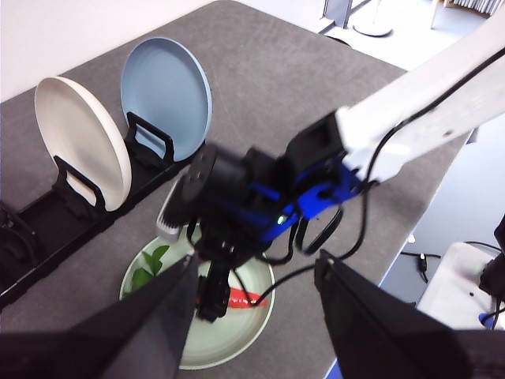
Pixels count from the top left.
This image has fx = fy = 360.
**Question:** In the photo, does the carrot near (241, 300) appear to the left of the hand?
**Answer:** Yes.

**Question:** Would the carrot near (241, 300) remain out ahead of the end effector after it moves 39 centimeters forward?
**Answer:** No.

